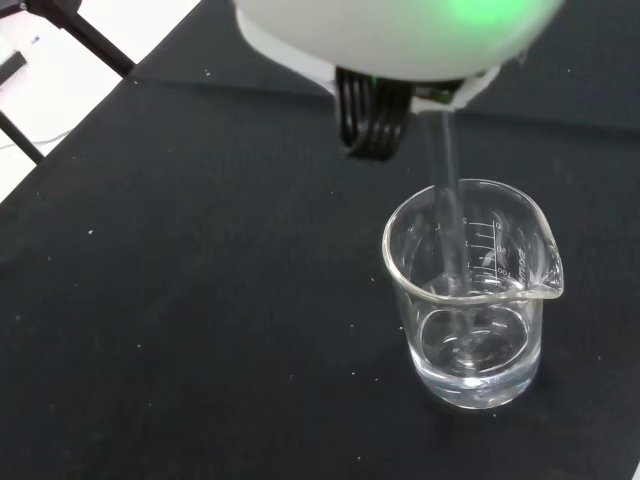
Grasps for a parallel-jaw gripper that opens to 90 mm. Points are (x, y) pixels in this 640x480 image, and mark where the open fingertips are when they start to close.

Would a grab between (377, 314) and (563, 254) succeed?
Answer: Yes

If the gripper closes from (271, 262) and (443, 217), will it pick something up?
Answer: No

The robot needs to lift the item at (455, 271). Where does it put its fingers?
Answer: [[368, 276], [573, 259]]

